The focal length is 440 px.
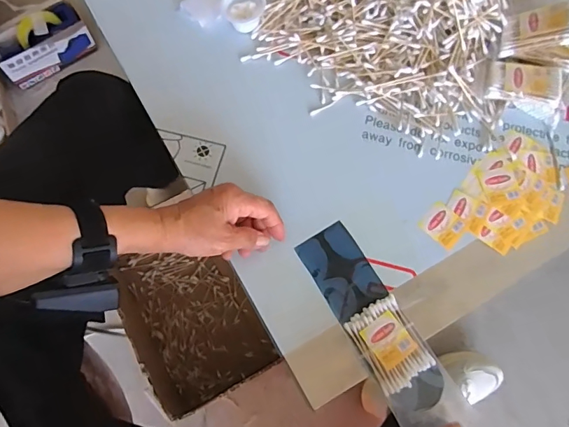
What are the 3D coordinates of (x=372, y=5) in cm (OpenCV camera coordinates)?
(10.3, -24.4, 52.2)

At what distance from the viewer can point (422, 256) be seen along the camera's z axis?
1.540ft

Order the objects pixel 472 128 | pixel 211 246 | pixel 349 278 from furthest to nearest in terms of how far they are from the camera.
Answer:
pixel 472 128 > pixel 349 278 > pixel 211 246

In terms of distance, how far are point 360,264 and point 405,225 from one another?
0.224 ft

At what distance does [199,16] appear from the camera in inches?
21.71

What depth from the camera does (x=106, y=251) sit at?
0.361m

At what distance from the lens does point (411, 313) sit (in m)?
0.447

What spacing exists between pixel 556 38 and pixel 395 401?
16.35 inches

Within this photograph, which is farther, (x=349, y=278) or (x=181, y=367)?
(x=181, y=367)

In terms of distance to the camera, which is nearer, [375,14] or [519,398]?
[375,14]

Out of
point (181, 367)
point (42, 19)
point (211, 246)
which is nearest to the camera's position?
point (211, 246)

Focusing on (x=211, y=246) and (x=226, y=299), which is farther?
(x=226, y=299)

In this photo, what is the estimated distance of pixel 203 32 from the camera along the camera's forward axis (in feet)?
1.815

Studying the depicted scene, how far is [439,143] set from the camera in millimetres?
508

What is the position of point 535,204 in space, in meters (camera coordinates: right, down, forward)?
(0.273, -0.009, 0.488)

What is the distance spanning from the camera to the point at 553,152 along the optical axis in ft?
1.684

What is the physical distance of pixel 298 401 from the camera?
819 mm

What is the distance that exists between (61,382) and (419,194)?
40.3 centimetres

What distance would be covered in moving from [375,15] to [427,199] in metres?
0.225

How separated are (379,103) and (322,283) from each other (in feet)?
0.725

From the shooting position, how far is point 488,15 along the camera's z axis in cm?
50.2

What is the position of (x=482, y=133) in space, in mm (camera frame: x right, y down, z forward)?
(227, -92, 514)

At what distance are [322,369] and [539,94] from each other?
1.233 ft
